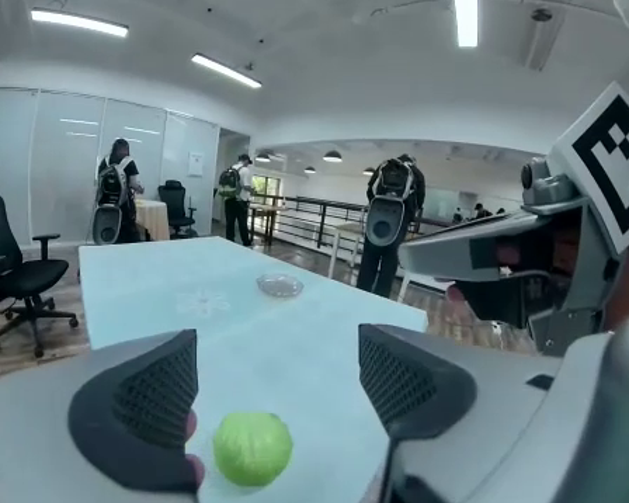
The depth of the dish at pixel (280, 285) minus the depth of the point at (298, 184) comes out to -4.02 meters.
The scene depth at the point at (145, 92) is 2.01 meters.
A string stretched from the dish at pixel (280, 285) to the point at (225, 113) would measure 4.06 meters.
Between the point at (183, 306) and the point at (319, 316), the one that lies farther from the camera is the point at (319, 316).
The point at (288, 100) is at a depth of 3.51 meters.
